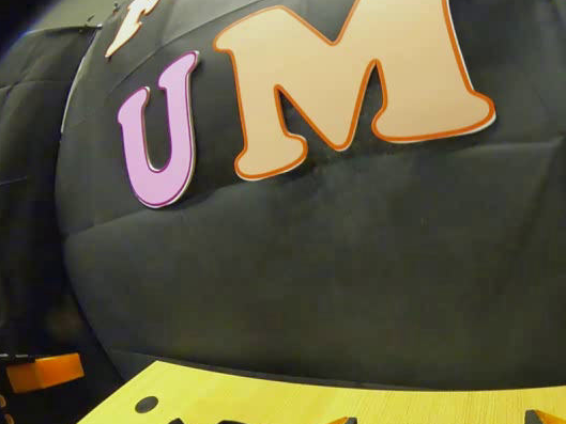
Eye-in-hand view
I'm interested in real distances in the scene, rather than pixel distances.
Q: Straight-line distance, pixel x=223, y=77 to pixel x=375, y=324? Answer in a sentence.
A: distance from pixel x=223, y=77 to pixel x=375, y=324 is roughly 50.1 cm
Q: Where in the image can you see the counter?
A: x=458, y=419
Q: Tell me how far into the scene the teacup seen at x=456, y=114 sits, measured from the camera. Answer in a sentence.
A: I'd need a view that shows the teacup, and this one doesn't.
